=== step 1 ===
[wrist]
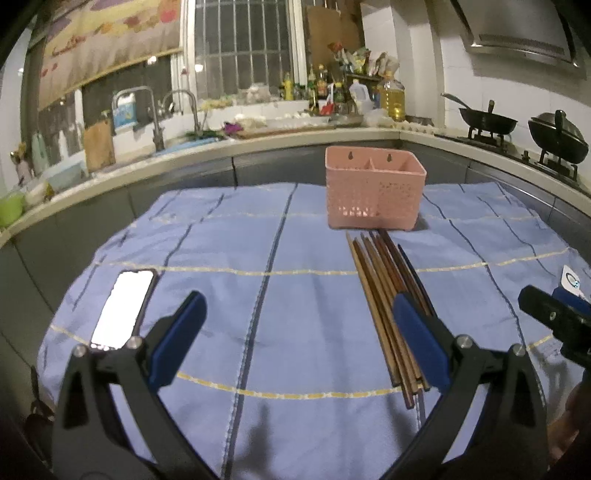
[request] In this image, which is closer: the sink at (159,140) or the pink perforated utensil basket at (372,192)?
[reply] The pink perforated utensil basket.
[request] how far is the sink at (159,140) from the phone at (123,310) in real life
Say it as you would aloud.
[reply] Nine hundred sixteen millimetres.
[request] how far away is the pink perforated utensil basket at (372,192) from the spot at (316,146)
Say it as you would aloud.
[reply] Five hundred eighteen millimetres.
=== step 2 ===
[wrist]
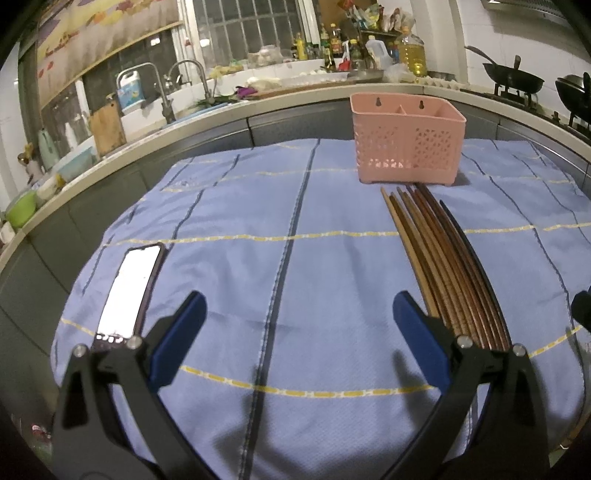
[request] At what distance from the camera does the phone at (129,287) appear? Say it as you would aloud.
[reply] Two hundred eleven millimetres.
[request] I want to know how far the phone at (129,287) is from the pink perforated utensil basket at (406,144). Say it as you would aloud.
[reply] Three hundred ninety-one millimetres.
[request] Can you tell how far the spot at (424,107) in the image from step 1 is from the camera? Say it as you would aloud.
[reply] One thousand ninety-nine millimetres.
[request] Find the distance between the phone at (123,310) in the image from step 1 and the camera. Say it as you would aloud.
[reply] Two hundred eighteen millimetres.
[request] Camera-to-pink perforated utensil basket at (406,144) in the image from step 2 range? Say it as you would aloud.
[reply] Two hundred fifty-nine millimetres.
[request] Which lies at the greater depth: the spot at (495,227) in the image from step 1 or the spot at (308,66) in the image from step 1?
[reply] The spot at (308,66) in the image from step 1.
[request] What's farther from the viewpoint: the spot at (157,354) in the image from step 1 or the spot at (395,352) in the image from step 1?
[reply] The spot at (395,352) in the image from step 1.
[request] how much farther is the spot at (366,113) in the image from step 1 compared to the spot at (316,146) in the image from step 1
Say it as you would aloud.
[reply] Two hundred sixty-one millimetres.
